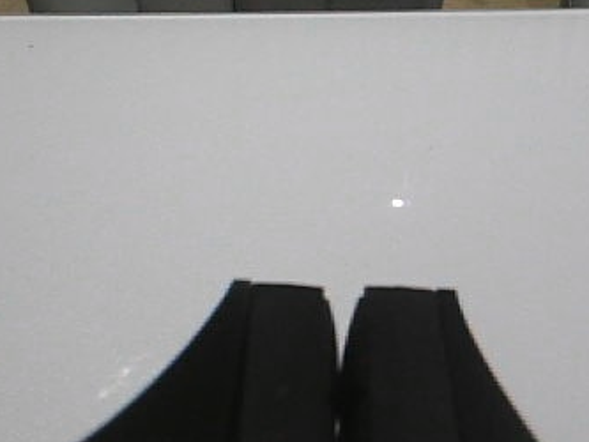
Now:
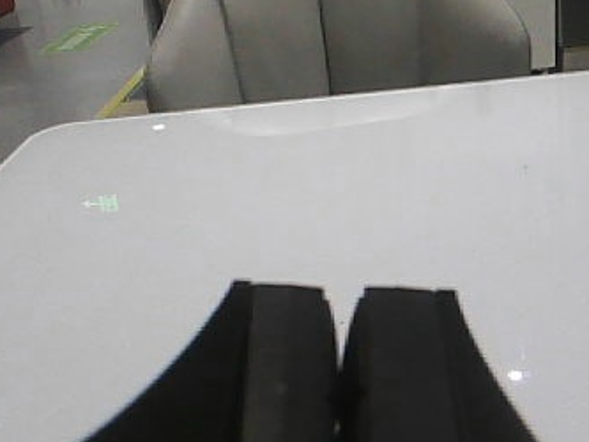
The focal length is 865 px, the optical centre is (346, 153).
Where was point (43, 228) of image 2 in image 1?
out of view
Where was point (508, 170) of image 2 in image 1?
[411, 147]
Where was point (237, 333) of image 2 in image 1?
on the gripper
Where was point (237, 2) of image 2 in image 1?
out of view
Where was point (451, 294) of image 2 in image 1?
on the gripper
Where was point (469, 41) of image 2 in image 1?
out of view
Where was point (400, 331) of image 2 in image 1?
on the gripper
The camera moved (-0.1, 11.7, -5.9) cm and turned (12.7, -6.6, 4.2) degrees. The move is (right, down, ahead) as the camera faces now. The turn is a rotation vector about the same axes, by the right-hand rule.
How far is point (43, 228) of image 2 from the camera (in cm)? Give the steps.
Same point in image 1: out of view, so can't triangulate
Depth by eye ≈ 66.9 cm
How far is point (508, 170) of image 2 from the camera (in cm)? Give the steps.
Same point in image 1: (411, 147)
Lens distortion: small
With the camera's turn undone = (411, 147) rotated by (-12.7, 6.6, -4.2) degrees = (522, 334)
Shift in y = 334 - 170 = 164 px
Pixels from centre = 334 - 153 = 181 px
Depth = (focal length * move down - pixels from centre * move ahead) / shift = (865 * 11.7 - 181 * (-5.9)) / 164 = (10120.5 - (-1067.9)) / 164 = 11188.4 / 164 = 68.2 cm
